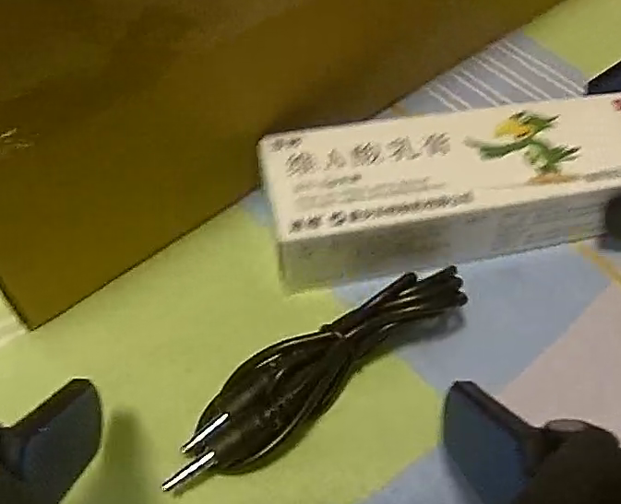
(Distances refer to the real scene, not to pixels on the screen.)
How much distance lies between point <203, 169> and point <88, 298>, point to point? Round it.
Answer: 2 inches.
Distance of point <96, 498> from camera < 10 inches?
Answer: Yep.
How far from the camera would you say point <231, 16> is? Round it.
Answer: 6 inches.
